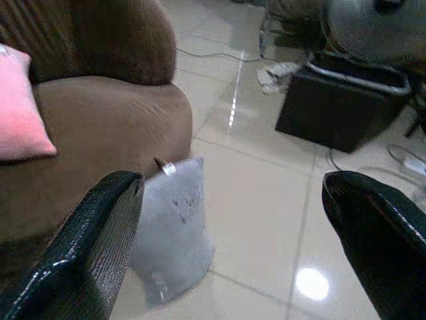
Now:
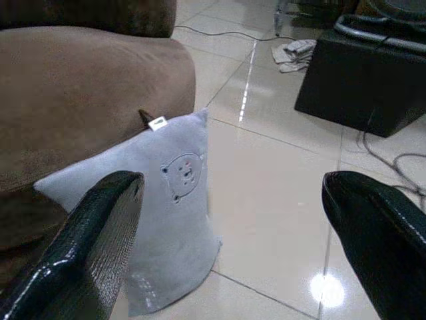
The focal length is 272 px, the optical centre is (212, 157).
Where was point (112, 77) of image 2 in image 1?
[132, 130]
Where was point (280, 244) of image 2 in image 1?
[261, 247]
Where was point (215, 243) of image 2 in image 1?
[211, 249]
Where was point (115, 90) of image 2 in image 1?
[136, 142]
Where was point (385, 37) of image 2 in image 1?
[346, 76]
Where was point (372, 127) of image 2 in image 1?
[338, 145]
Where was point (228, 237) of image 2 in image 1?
[220, 243]
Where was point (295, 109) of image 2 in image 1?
[275, 129]
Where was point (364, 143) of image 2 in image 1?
[331, 159]
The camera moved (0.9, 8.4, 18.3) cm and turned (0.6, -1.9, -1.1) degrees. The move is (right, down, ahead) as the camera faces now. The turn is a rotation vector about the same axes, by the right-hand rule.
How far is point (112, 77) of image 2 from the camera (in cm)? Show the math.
In image 1: (132, 130)
Lens distortion: small
Corrected for the turn = (132, 130) rotated by (-0.6, 1.9, 1.1) degrees = (142, 132)
Parallax in y = 132 - 77 = 55 px
Pixels from centre = 132 - 157 = -25 px
Depth = (focal length · move down - pixels from centre · move ahead) / parallax = (272 · 8.4 - (-25) · 18.3) / 55 = (2284.8 - (-457.5)) / 55 = 2742.3 / 55 = 49.9 cm
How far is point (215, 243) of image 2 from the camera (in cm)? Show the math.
In image 1: (211, 249)
Lens distortion: small
Corrected for the turn = (211, 249) rotated by (-0.6, 1.9, 1.1) degrees = (218, 252)
Parallax in y = 252 - 243 = 9 px, too small to triangulate
Depth by eye ≈ 65.9 cm
